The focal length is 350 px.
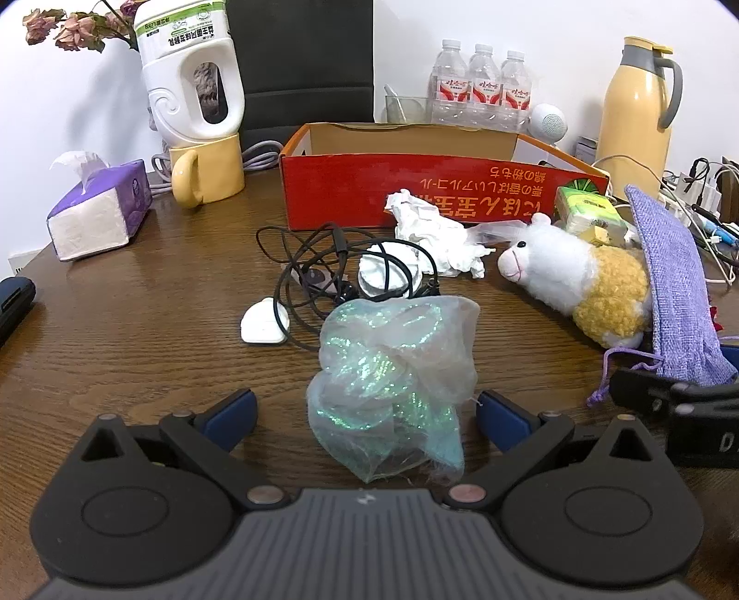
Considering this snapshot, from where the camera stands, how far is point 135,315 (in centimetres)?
21.0

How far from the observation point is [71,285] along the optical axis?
0.245 m

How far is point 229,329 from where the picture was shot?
201 millimetres

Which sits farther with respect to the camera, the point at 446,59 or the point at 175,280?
the point at 446,59

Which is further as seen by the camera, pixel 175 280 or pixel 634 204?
pixel 175 280

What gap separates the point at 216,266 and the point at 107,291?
10.6cm

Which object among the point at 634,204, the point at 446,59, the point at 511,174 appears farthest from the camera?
the point at 446,59

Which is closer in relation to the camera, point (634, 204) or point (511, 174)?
point (634, 204)

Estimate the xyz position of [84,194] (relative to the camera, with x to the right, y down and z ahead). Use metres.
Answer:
(-0.295, -0.119, 0.253)

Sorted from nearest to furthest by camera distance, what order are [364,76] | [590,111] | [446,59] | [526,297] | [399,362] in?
[399,362], [526,297], [364,76], [446,59], [590,111]

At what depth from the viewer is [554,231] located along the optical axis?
0.206m

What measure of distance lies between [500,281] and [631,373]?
12.7 cm

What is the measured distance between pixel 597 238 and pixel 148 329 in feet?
1.016

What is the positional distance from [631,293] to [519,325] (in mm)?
75

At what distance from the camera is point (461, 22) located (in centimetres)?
45.3

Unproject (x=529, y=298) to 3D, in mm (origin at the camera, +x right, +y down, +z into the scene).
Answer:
(113, -7, 224)

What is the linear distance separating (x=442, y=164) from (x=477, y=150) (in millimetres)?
260

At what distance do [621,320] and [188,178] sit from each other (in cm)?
40.3

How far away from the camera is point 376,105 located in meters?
0.564

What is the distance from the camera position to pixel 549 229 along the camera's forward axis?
0.691 feet

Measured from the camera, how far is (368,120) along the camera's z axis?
48.2 centimetres

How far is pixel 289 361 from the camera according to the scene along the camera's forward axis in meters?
0.181

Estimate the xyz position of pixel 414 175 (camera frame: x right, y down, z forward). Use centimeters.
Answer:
(4.0, -11.5, 28.0)
